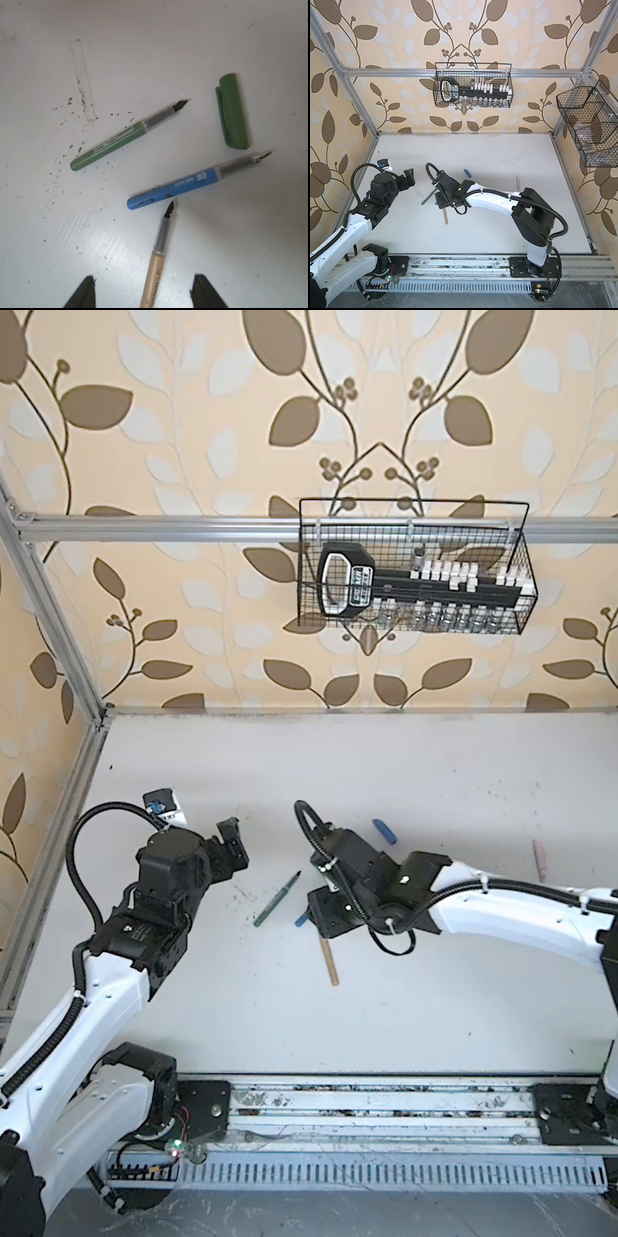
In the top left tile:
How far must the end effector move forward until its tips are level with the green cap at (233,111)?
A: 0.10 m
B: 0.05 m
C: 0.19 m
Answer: A: 0.10 m
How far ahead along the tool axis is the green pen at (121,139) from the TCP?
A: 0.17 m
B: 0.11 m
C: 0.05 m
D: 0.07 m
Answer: B: 0.11 m
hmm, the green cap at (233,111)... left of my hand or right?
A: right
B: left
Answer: A: right
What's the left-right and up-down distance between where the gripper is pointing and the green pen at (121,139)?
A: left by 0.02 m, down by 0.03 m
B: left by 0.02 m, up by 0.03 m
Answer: B: left by 0.02 m, up by 0.03 m
